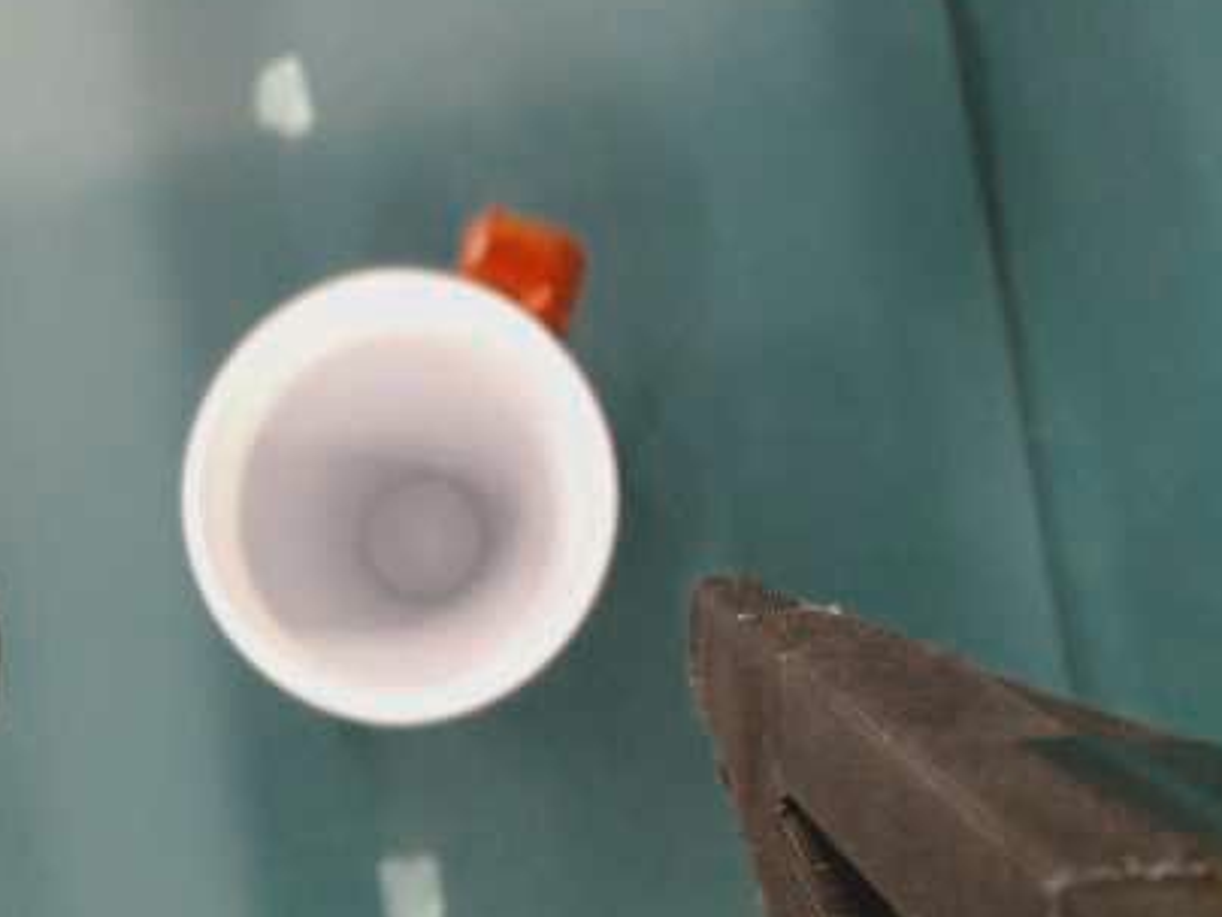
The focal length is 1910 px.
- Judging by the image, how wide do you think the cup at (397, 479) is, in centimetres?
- 7.9 cm
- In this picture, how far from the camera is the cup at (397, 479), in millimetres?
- 413 mm
